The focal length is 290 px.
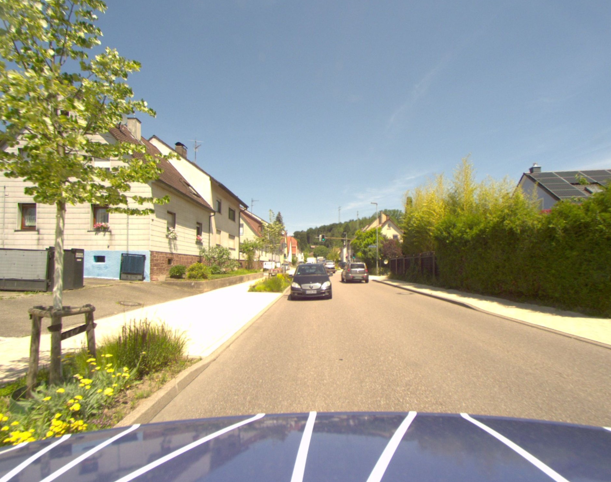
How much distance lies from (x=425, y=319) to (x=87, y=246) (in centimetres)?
1596

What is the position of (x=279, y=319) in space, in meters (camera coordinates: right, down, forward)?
(-0.79, 2.41, 8.79)

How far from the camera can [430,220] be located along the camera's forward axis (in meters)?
17.4

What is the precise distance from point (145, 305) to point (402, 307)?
30.1 ft

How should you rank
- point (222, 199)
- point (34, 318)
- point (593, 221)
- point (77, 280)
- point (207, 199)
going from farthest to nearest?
1. point (222, 199)
2. point (207, 199)
3. point (77, 280)
4. point (34, 318)
5. point (593, 221)

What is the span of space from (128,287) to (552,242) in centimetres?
1564

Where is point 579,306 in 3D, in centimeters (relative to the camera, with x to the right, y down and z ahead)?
(695, 166, 717)

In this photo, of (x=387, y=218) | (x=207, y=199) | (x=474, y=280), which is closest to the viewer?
(x=474, y=280)

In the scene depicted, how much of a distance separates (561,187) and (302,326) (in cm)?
2263

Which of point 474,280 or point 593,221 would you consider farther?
point 474,280

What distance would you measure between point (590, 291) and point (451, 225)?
751cm

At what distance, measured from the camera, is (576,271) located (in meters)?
7.29

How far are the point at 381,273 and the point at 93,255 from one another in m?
25.9

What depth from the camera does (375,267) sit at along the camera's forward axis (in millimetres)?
34232

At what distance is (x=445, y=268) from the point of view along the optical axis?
14.6 metres

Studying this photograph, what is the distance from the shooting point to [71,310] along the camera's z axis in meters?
8.48

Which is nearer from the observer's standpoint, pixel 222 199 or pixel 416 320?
pixel 416 320

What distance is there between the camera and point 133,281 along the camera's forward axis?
14652 mm

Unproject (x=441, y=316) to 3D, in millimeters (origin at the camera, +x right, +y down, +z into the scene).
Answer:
(4089, 2279, 8569)

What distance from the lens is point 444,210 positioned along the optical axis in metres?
15.8

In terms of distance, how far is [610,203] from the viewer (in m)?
6.83

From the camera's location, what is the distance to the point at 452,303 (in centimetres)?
1045

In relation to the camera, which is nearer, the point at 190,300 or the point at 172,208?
the point at 190,300
